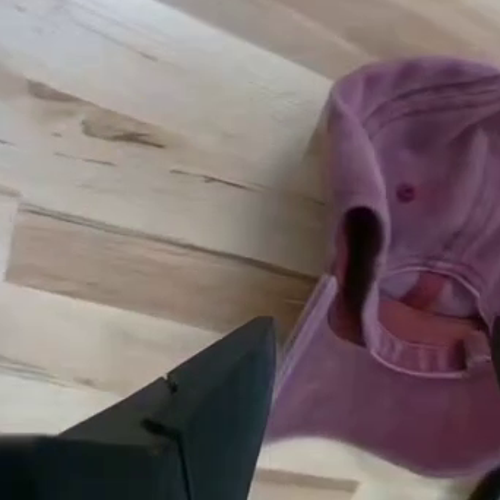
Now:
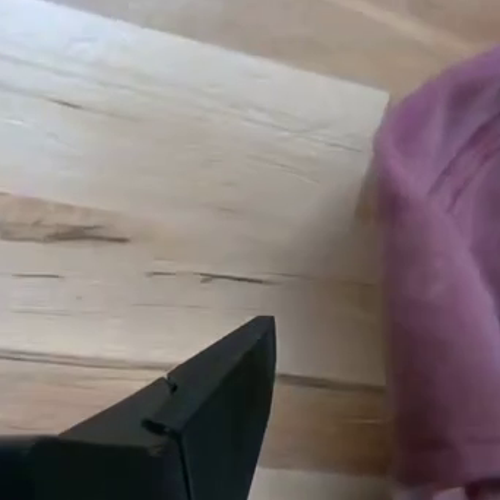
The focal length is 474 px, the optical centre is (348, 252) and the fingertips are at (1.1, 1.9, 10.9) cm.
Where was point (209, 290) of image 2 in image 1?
[209, 188]
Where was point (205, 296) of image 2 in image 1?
[205, 192]
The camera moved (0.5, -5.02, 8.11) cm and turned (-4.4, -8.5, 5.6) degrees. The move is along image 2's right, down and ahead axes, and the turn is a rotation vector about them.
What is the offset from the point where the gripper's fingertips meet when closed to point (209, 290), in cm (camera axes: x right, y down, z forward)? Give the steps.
Match in image 1: (209, 188)
Lens distortion: small
With the camera's turn undone = (209, 188) rotated by (4.4, 8.5, -5.6) degrees = (274, 163)
Shift in y = 163 − 290 = -127 px
Pixels from centre = 163 − 252 = -89 px
Depth = (focal length × move down − pixels from centre × move ahead) / shift = (474 × (-5.02) − (-89) × 8.11) / (-127) = (-2379.48 − (-721.79)) / (-127) = -1657.69 / (-127) = 13.1 cm
Right of the camera = (x − centre x) × depth / focal length = (209 − 348) × 13.1 / 474 = -3.8 cm
Down from the camera = (y − centre y) × depth / focal length = (290 − 252) × 13.1 / 474 = 1.1 cm
From the fingertips = (right, down, depth) − fingertips = (-3.8, 1.1, 13.1) − (1.1, 1.9, 10.9) = (-4.9, -0.8, 2.2) cm
Between the fingers? no
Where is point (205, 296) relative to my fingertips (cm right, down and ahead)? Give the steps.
Match in image 1: (205, 192)
Lens distortion: small
With the camera's turn undone = (205, 192) rotated by (4.4, 8.5, -5.6) degrees = (271, 168)
Shift in y = 168 − 296 = -128 px
Pixels from centre = 168 − 252 = -84 px
Depth = (focal length × move down − pixels from centre × move ahead) / shift = (474 × (-5.02) − (-84) × 8.11) / (-128) = (-2379.48 − (-681.24)) / (-128) = -1698.24 / (-128) = 13.3 cm
Right of the camera = (x − centre x) × depth / focal length = (205 − 348) × 13.3 / 474 = -4.0 cm
Down from the camera = (y − centre y) × depth / focal length = (296 − 252) × 13.3 / 474 = 1.2 cm
From the fingertips = (right, down, depth) − fingertips = (-4.0, 1.2, 13.3) − (1.1, 1.9, 10.9) = (-5.1, -0.7, 2.4) cm
Between the fingers? no
